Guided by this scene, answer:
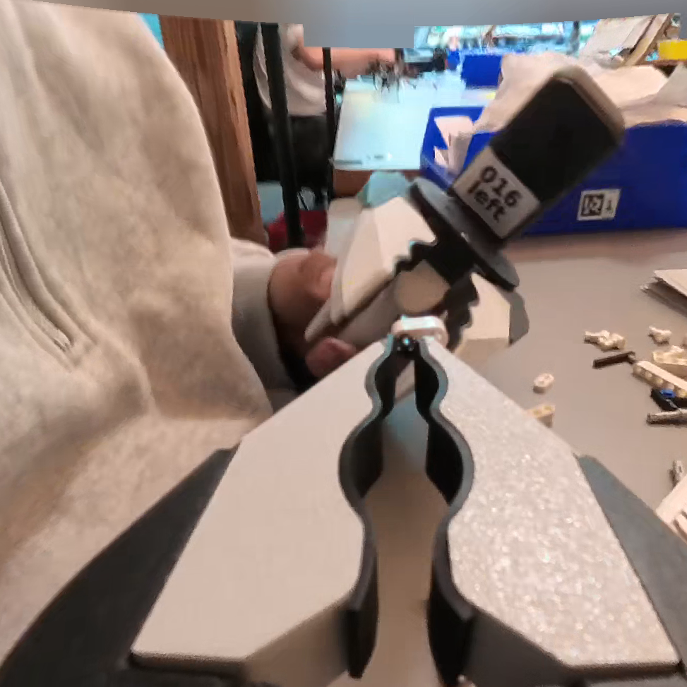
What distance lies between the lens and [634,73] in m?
0.569

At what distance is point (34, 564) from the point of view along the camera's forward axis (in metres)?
0.186

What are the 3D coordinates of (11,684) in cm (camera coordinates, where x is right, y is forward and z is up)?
(-3.5, 6.3, -3.7)

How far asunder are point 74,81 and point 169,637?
0.246m

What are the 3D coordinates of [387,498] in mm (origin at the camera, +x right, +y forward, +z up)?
(22, 257, -73)

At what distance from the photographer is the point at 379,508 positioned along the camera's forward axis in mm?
252

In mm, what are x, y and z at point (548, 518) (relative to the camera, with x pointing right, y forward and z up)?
(30, 77, -25)

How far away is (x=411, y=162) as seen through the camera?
784 mm

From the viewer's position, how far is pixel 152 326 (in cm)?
26.7

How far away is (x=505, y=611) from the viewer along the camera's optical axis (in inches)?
2.53

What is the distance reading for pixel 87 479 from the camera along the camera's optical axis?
216 mm

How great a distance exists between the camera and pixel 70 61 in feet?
0.829

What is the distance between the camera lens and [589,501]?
0.261 feet
